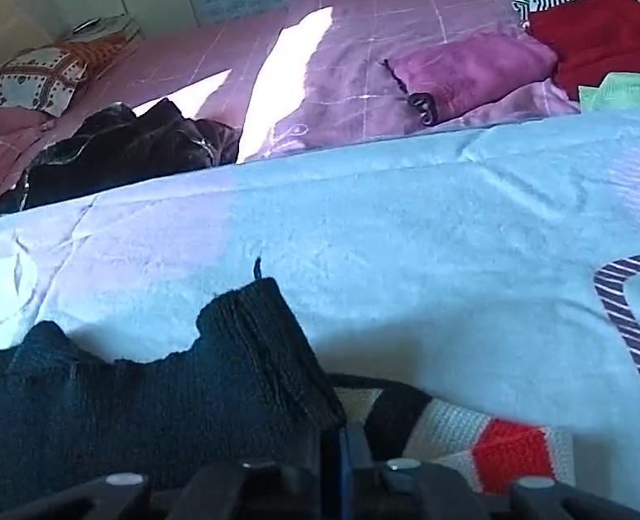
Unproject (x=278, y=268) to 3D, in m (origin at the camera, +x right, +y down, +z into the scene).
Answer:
(-0.017, 0.003, 0.252)

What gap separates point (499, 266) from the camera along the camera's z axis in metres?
0.23

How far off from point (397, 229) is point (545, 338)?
85 mm

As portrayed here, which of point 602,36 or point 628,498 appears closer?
point 628,498

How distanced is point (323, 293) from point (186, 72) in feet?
4.56

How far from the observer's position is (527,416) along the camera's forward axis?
0.17 m

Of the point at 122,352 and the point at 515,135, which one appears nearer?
the point at 122,352

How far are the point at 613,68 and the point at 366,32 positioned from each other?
0.56m

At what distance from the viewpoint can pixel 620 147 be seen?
269mm

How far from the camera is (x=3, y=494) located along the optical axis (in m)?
0.16

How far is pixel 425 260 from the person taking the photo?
236 millimetres

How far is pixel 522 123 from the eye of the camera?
0.31 meters

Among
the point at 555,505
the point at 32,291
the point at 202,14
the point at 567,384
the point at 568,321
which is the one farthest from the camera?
the point at 202,14

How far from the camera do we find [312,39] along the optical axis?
4.214 ft

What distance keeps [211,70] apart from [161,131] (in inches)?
23.08

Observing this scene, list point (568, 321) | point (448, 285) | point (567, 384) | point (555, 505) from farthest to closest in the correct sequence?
1. point (448, 285)
2. point (568, 321)
3. point (567, 384)
4. point (555, 505)

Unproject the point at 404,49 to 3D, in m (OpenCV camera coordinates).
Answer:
(0.156, -0.394, 1.093)

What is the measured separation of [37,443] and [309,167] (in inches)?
7.65

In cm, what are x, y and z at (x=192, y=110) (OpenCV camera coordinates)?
(-26.5, -31.3, 123.7)

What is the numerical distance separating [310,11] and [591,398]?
1540mm

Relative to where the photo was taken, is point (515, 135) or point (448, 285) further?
point (515, 135)

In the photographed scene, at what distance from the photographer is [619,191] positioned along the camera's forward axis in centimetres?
24.4

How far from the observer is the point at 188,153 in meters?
0.91
